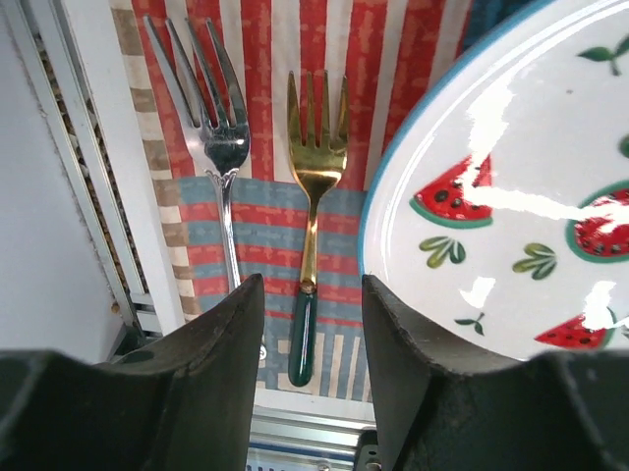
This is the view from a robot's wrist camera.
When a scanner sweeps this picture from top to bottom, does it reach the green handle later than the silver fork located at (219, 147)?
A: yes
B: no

A

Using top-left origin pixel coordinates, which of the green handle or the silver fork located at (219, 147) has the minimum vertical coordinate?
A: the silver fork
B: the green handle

A

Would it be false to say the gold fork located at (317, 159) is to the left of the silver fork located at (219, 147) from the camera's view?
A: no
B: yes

B

